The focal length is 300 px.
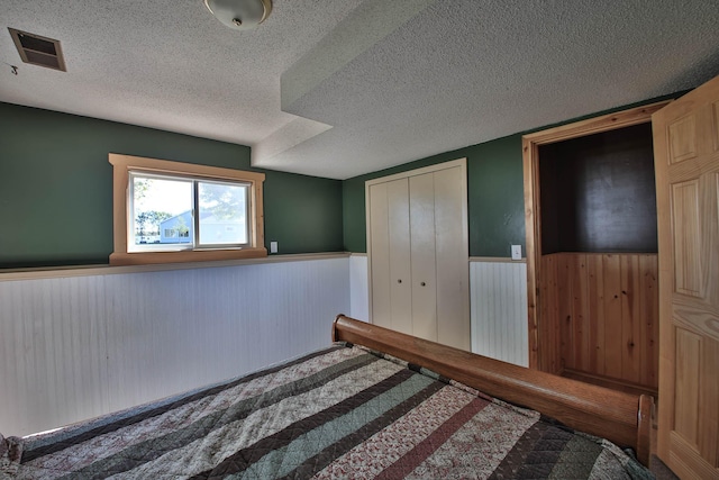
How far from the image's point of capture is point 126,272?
88.7 inches

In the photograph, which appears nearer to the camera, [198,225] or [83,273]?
[83,273]

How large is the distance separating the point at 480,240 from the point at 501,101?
1.15 m

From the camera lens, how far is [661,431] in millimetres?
1601

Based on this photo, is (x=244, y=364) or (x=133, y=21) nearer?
(x=133, y=21)

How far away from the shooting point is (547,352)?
93.4 inches

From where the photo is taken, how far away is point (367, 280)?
3.55 m

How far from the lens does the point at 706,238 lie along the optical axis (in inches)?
53.8

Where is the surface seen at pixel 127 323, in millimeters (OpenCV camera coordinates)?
(-1737, 622, 2258)

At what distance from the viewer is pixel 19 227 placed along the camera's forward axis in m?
1.99

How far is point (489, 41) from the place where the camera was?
1178 mm

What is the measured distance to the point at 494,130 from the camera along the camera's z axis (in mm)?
2213

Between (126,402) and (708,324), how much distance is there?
353cm

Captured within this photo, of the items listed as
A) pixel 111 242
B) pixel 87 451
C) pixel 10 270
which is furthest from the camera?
pixel 111 242

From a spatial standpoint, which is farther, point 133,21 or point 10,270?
point 10,270

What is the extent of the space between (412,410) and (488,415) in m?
0.28

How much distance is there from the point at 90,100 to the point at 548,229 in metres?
3.43

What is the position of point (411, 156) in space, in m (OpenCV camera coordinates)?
(0.50, -0.80, 2.89)

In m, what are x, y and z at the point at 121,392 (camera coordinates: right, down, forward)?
(-1.76, 1.13, 2.23)

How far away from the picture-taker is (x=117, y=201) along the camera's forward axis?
228 centimetres

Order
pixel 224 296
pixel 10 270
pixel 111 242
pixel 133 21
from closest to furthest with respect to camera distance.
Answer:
pixel 133 21 < pixel 10 270 < pixel 111 242 < pixel 224 296

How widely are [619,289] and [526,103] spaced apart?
1.82 meters

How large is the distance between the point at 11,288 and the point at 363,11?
2.59 meters
